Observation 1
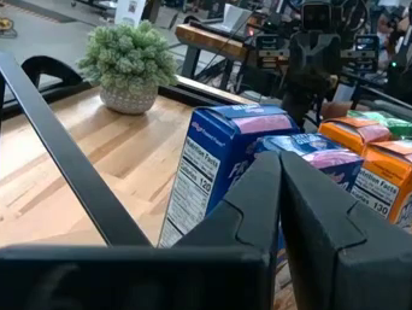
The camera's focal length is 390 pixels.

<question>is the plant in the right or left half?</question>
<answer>left</answer>
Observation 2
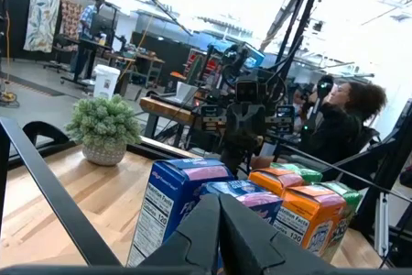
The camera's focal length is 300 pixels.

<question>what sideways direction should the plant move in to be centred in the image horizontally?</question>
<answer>right</answer>
